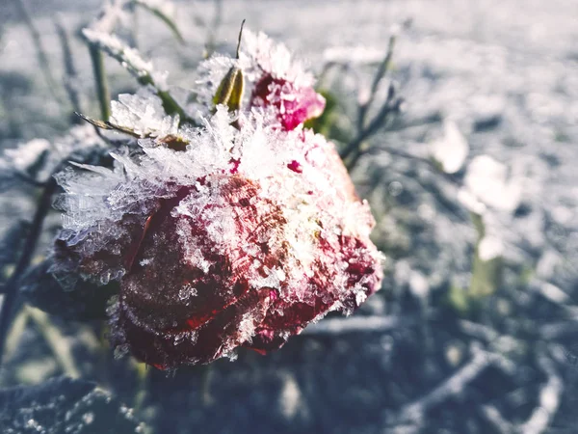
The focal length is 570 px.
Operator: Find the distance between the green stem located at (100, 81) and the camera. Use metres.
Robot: about 0.132 metres
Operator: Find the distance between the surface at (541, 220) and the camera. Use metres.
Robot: about 0.184 metres
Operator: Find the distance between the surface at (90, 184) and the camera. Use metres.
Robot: about 0.078 metres
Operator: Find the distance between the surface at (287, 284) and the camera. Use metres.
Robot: about 0.075 metres
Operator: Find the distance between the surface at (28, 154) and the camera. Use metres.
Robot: about 0.114 metres
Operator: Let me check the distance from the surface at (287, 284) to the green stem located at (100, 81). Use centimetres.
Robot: about 8.2 centimetres
